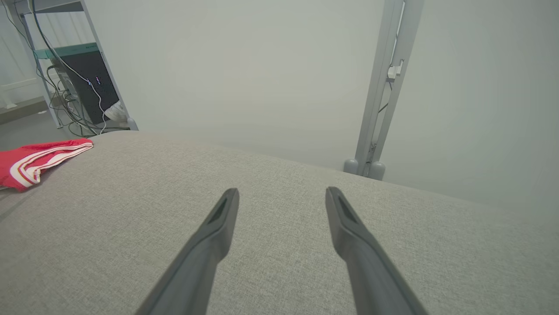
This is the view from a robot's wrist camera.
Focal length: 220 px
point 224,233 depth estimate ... 0.080 m
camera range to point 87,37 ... 2.095 m
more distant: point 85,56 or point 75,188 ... point 85,56
